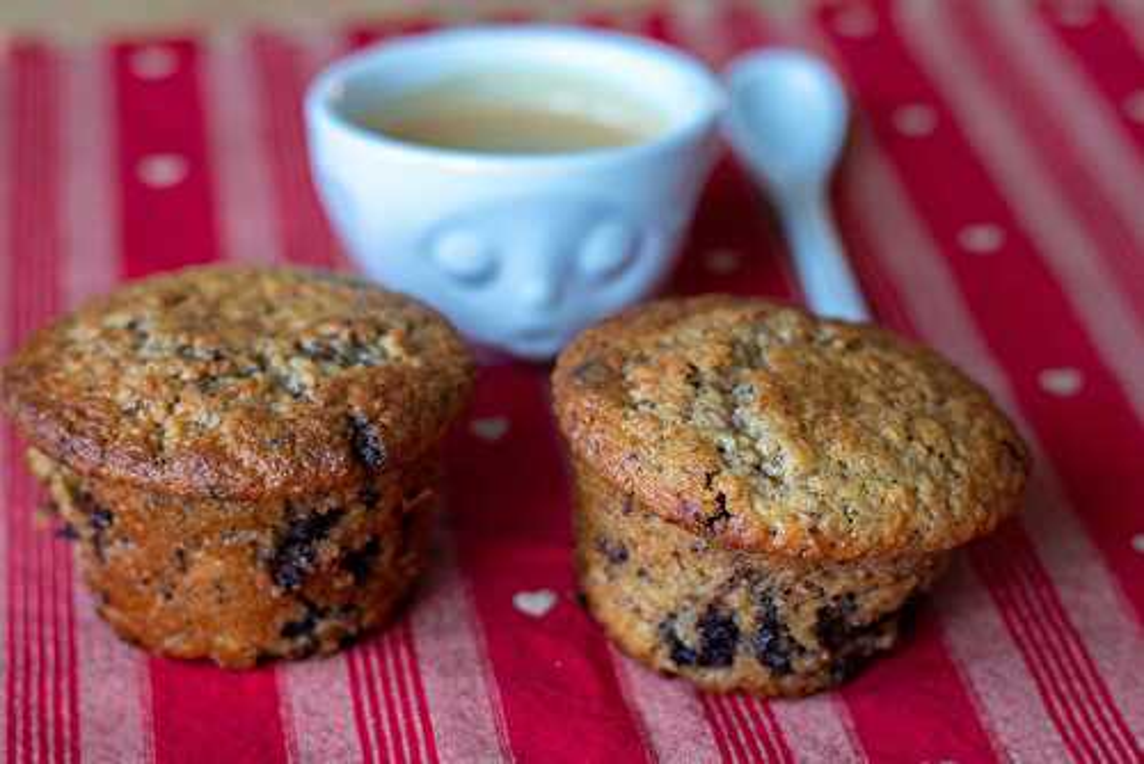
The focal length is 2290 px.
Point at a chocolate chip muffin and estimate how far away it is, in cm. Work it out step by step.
Location: (769, 488)
Endpoints: (577, 479), (1021, 492)
Span in the image = √((1021 − 577)² + (492 − 479)²) = 444 px
True span ≈ 7.1 cm
Distance = focal length × true span ÷ span in the image = 2290 × 7.1 ÷ 444 = 36.6 cm
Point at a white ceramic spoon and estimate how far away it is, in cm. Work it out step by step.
Location: (797, 163)
Endpoints: (769, 49), (838, 316)
Span in the image = √((838 − 769)² + (316 − 49)²) = 276 px
True span ≈ 6.2 cm
Distance = focal length × true span ÷ span in the image = 2290 × 6.2 ÷ 276 = 51.4 cm
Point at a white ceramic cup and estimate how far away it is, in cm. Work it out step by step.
Location: (513, 204)
Endpoints: (316, 181), (701, 186)
Span in the image = √((701 − 316)² + (186 − 181)²) = 385 px
True span ≈ 7.3 cm
Distance = focal length × true span ÷ span in the image = 2290 × 7.3 ÷ 385 = 43.4 cm
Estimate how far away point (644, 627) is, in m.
0.374
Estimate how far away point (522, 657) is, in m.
0.379
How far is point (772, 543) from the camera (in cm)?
34.9
